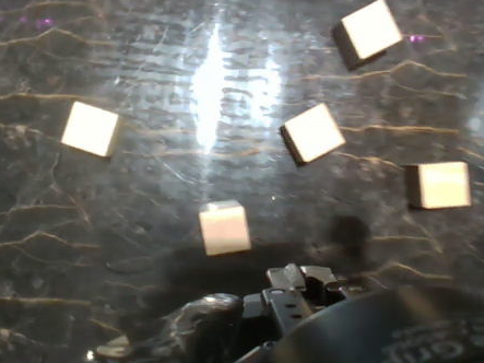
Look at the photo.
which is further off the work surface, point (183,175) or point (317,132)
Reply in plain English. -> Of point (183,175) and point (317,132), point (317,132) is higher.
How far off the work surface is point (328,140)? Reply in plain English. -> Measured up from the work surface, point (328,140) is at 0.030 meters.
